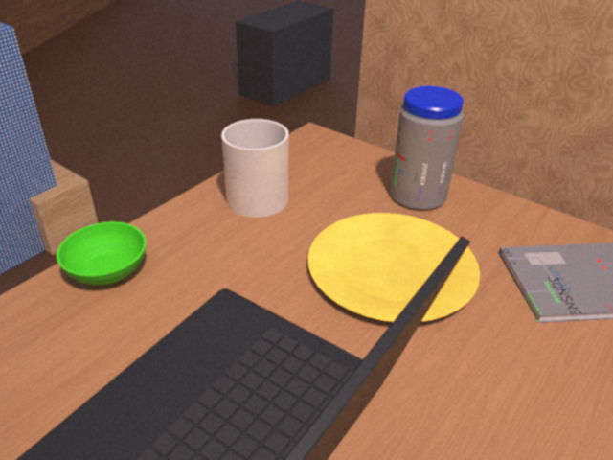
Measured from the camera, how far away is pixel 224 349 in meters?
0.565

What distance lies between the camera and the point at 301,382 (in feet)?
1.751

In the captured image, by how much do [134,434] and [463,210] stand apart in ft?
1.694

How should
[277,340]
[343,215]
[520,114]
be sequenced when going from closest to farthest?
[277,340], [343,215], [520,114]

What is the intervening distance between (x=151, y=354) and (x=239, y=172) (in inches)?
10.68

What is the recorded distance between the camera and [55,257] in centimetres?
198.3

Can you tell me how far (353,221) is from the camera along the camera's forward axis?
743mm

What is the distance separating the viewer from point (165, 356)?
0.556 metres

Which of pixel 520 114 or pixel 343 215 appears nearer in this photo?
pixel 343 215

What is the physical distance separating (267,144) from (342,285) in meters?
0.252

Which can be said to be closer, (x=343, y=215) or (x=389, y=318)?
(x=389, y=318)

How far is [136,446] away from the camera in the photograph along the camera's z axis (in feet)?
1.564

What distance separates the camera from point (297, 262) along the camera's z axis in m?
0.695

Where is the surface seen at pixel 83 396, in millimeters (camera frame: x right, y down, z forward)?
(-210, 157, 530)

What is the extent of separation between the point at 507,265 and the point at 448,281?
0.287 ft

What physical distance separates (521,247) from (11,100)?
1583mm

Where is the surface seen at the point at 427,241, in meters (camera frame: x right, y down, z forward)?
(0.151, 0.014, 0.720)

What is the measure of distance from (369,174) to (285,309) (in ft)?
1.023

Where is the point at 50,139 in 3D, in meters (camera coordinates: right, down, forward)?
(-1.228, -0.434, 2.687)

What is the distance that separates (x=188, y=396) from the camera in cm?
51.9

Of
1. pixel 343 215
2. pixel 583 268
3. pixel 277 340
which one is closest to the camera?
pixel 277 340

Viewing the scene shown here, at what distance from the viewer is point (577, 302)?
635mm
